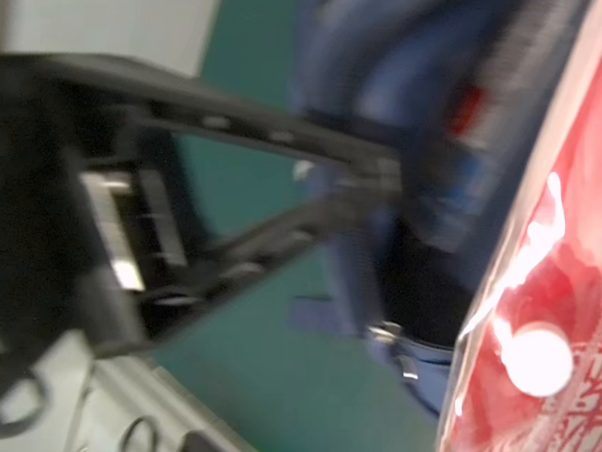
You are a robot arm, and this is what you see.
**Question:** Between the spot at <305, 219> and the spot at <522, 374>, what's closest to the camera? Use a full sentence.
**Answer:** In this photo, of the spot at <305, 219> and the spot at <522, 374>, the one closer to the camera is the spot at <522, 374>.

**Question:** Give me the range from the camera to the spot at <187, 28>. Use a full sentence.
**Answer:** The camera is separated from the spot at <187, 28> by 0.621 m.

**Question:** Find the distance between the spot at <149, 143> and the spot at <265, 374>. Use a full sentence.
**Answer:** The straight-line distance between the spot at <149, 143> and the spot at <265, 374> is 0.351 m.

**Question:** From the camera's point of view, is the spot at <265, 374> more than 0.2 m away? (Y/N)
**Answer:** Y.

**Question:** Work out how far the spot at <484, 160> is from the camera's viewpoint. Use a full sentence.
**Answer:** The camera sees the spot at <484, 160> at a depth of 0.226 m.

